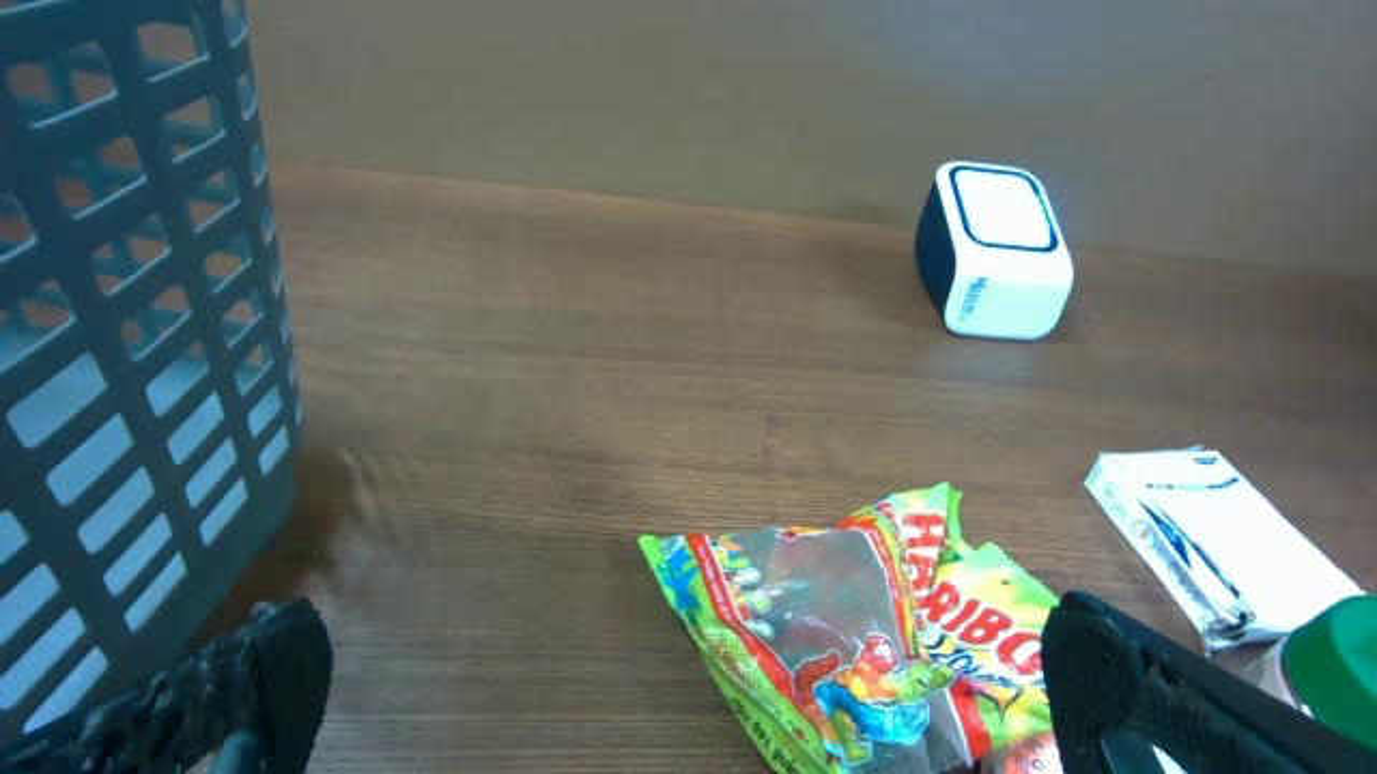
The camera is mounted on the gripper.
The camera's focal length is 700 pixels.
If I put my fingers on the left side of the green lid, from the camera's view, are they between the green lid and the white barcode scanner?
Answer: Yes.
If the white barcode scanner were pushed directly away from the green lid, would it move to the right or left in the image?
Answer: Left.
